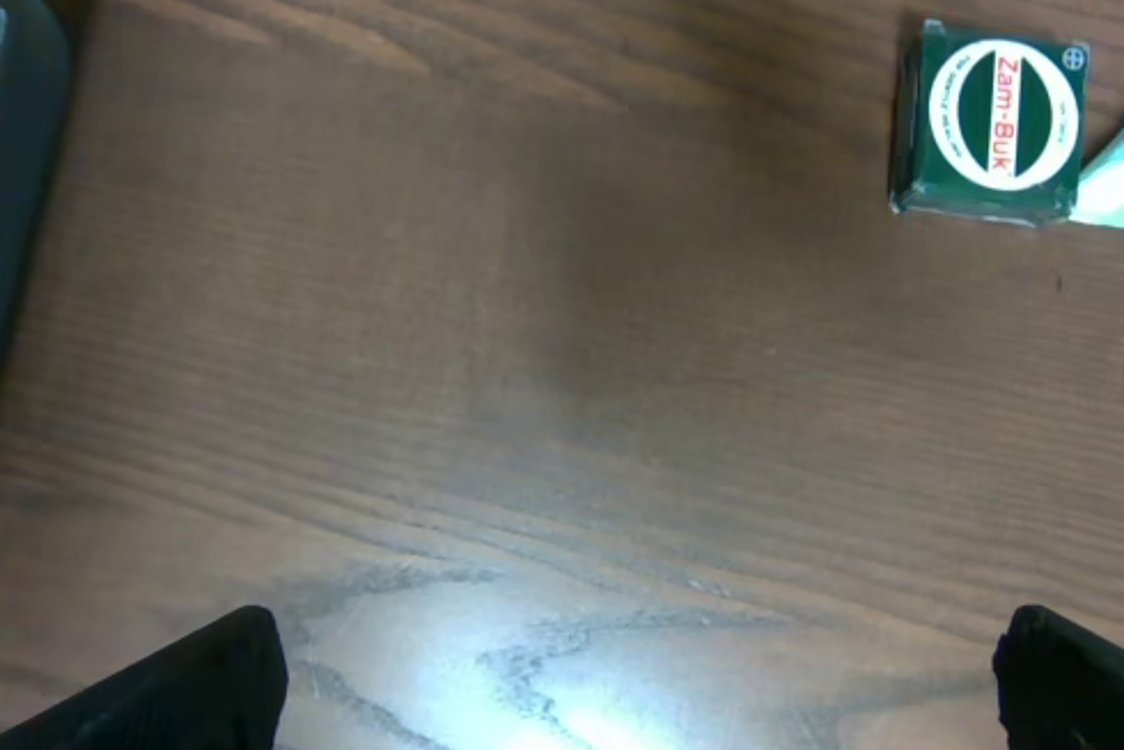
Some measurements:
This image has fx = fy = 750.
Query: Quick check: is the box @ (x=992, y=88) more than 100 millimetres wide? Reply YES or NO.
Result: NO
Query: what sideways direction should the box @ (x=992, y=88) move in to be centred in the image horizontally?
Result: left
